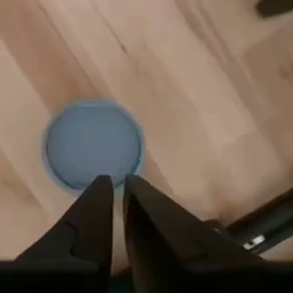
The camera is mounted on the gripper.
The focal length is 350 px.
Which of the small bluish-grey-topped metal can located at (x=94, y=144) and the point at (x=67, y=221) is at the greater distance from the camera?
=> the small bluish-grey-topped metal can located at (x=94, y=144)
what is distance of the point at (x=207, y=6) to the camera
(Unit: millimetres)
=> 255 mm
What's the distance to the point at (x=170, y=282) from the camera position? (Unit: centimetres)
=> 7.3 cm
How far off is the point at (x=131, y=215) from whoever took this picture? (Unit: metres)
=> 0.099 m
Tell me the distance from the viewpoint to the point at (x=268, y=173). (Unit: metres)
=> 0.303 m
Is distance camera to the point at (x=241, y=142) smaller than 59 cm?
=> yes
